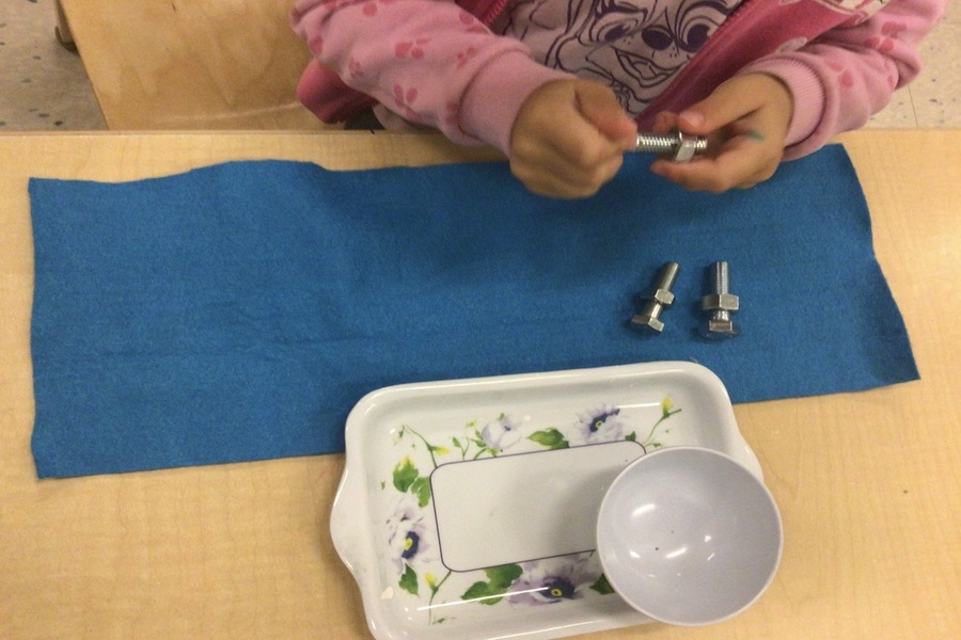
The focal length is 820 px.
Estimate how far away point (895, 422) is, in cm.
59.8
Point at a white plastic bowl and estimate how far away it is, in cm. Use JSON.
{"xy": [689, 537], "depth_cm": 53.9}
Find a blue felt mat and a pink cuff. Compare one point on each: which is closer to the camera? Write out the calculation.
Blue felt mat: at (414, 300), depth: about 57.2 cm
Pink cuff: at (502, 96), depth: about 50.7 cm
Compare the depths: 50.7 < 57.2
Closer to the camera: pink cuff
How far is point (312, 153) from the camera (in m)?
0.58
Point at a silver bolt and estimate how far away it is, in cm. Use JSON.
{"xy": [720, 304], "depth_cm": 58.4}
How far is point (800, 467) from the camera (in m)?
0.58
